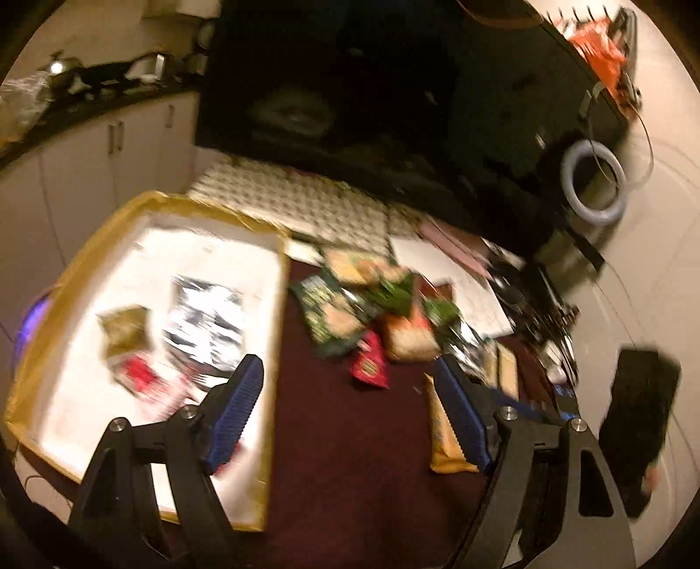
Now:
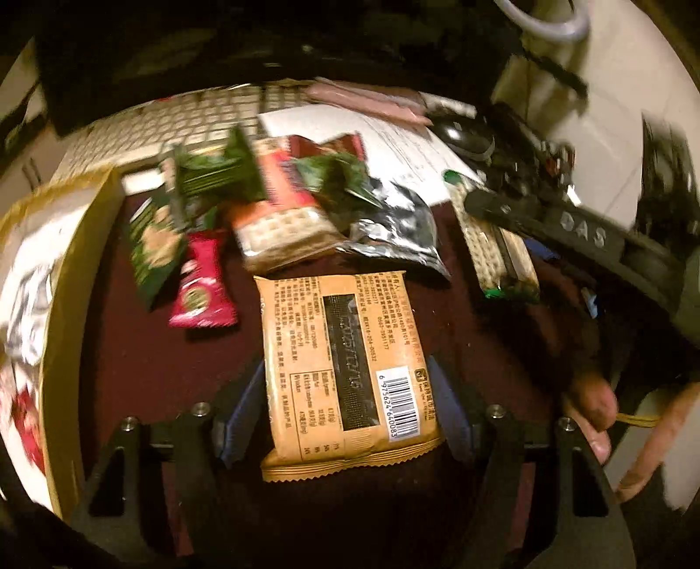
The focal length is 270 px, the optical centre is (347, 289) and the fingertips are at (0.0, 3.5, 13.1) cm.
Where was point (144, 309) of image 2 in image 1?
[319, 358]
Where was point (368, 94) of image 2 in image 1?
[457, 243]
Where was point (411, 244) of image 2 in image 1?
[474, 365]
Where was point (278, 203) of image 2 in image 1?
[412, 321]
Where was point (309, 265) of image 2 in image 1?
[423, 365]
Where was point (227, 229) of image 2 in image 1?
[378, 325]
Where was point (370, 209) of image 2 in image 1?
[455, 339]
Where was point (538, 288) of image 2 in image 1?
[519, 394]
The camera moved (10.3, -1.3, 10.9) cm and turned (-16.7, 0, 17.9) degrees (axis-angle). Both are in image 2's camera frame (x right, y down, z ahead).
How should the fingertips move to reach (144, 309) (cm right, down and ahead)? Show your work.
In image 1: (319, 358)
Lens distortion: too large to triangulate
Depth ≈ 12.5 cm
Right of the camera ≈ -11.9 cm
Down from the camera ≈ 1.2 cm
From the fingertips = (right, down, depth) - fingertips = (-11.9, 1.2, 12.5) - (0.0, 3.5, 13.1) = (-11.9, -2.3, -0.6) cm
If I closed now, would that point be between the fingertips? no
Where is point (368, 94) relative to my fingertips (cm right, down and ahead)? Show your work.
In image 1: (457, 243)
Lens distortion: too large to triangulate
Depth ≈ 23.5 cm
Right of the camera ≈ 2.3 cm
Down from the camera ≈ -21.0 cm
From the fingertips = (right, down, depth) - fingertips = (2.3, -21.0, 23.5) - (0.0, 3.5, 13.1) = (2.3, -24.5, 10.4) cm
If I closed now, would that point be between the fingertips? no
